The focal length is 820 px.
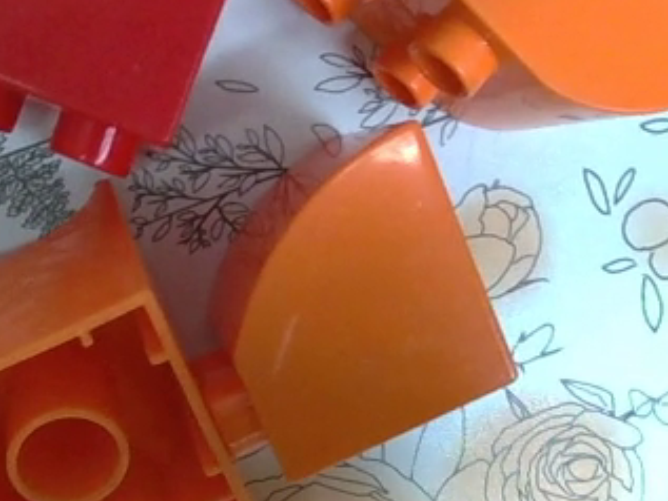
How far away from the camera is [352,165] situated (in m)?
0.089

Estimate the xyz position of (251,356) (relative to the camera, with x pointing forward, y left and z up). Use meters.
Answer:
(0.089, 0.009, -0.012)

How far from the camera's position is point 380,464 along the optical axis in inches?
4.95

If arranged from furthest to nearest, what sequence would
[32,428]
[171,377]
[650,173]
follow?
[650,173] → [171,377] → [32,428]

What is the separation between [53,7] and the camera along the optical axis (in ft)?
0.262

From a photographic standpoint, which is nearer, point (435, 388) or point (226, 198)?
point (435, 388)

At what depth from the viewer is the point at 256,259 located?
9.3 centimetres

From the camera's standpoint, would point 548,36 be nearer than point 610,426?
Yes

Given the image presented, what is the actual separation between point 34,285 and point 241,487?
0.034m

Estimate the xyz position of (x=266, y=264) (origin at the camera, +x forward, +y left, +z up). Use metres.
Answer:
(0.088, 0.007, -0.001)

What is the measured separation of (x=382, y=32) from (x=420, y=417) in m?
0.052

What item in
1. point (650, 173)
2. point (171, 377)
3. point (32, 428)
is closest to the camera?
point (32, 428)

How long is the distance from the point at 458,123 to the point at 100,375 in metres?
0.064

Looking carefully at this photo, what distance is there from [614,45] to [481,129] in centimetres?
3.2

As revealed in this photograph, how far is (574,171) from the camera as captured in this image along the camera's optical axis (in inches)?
5.08

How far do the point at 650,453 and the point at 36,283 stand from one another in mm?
99

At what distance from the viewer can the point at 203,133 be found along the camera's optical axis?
0.115m

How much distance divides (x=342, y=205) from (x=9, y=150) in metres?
0.051

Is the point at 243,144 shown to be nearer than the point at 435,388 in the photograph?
No

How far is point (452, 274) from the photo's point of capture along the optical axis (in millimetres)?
92

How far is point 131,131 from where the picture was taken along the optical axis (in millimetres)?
83

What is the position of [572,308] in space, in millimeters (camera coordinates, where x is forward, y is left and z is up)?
(131, -36, -9)

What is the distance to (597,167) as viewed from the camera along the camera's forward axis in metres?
0.130
